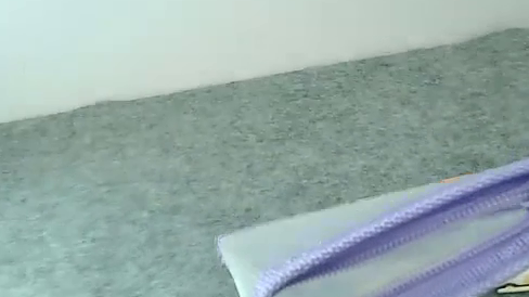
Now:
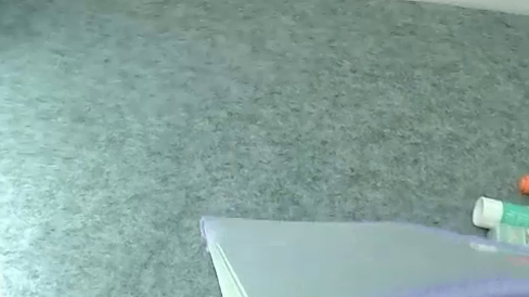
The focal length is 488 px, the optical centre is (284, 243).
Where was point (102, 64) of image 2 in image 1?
[20, 205]
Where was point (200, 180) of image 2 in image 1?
[136, 280]
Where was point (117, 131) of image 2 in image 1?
[44, 261]
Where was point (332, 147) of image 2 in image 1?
[256, 212]
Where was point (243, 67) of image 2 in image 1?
[156, 168]
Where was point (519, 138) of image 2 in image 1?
[428, 151]
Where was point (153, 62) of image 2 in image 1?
[69, 188]
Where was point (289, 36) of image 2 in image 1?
[194, 130]
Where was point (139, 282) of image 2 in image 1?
out of view
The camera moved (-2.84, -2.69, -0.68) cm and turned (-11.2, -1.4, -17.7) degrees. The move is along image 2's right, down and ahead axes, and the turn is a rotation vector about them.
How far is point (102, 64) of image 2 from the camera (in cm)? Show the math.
Match in image 1: (20, 205)
Lens distortion: small
Corrected for the turn = (20, 205) rotated by (11.2, 1.4, 17.7) degrees = (62, 28)
Shift in x = 62 − 102 = -40 px
Pixels from centre = 62 − 284 = -222 px
Depth = (focal length × move right − pixels from centre × move ahead) ÷ shift = (488 × (-2.84) − (-222) × (-0.68)) ÷ (-40) = (-1385.92 − 150.96) ÷ (-40) = -1536.88 ÷ (-40) = 38.4 cm
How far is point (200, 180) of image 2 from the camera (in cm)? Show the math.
Match in image 1: (136, 280)
Lens distortion: small
Corrected for the turn = (136, 280) rotated by (11.2, 1.4, 17.7) degrees = (157, 140)
Shift in x = 157 − 200 = -43 px
Pixels from centre = 157 − 284 = -127 px
Depth = (focal length × move right − pixels from centre × move ahead) ÷ shift = (488 × (-2.84) − (-127) × (-0.68)) ÷ (-43) = (-1385.92 − 86.36) ÷ (-43) = -1472.28 ÷ (-43) = 34.2 cm
